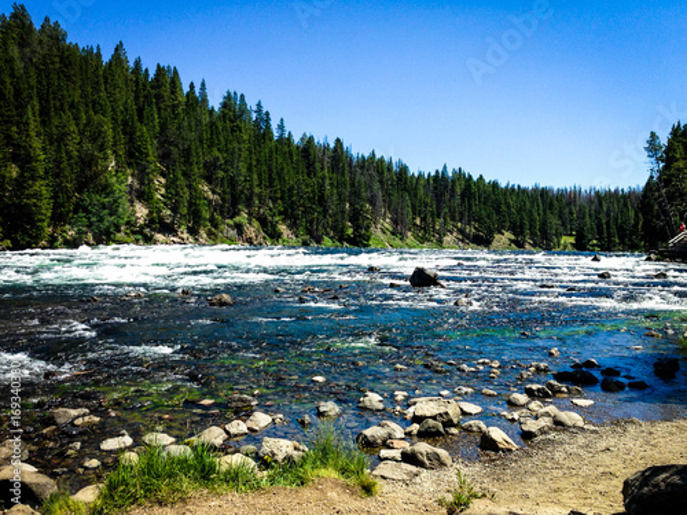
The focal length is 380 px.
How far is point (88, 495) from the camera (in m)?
4.47
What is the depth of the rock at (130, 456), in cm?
468.6
